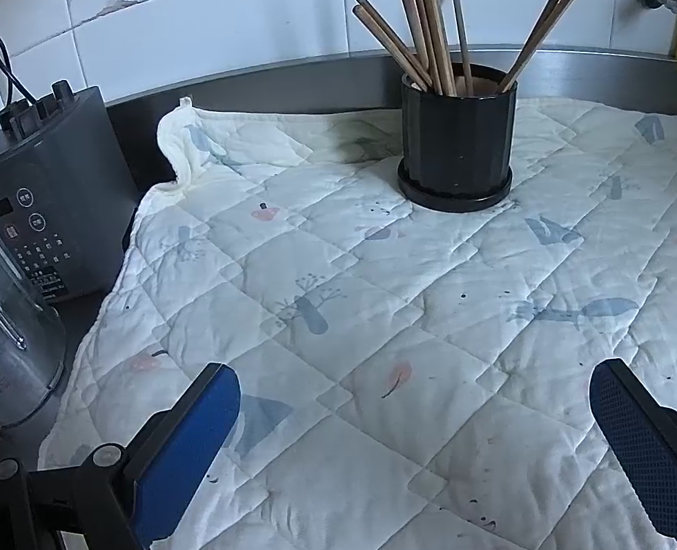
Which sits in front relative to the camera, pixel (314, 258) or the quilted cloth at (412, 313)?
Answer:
quilted cloth at (412, 313)
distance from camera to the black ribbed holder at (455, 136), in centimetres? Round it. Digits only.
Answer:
32
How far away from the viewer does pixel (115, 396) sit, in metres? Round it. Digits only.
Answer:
0.27
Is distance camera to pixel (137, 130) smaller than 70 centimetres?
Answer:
Yes
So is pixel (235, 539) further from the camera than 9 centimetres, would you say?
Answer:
Yes
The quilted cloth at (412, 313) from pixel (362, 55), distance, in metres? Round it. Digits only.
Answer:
0.28
